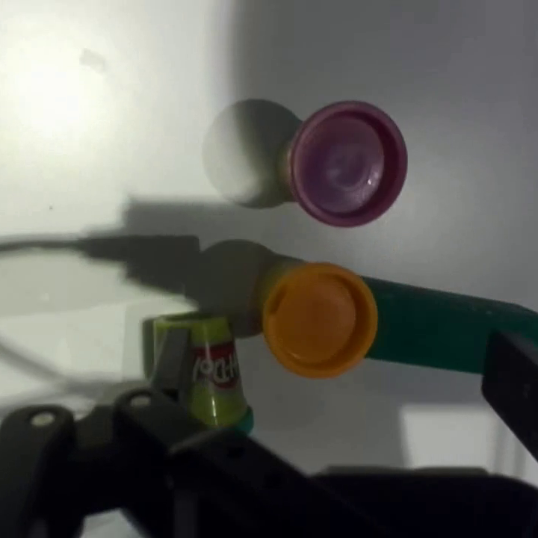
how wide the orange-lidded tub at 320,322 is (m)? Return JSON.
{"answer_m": 0.052}
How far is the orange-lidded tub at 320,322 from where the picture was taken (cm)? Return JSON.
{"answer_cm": 24.4}
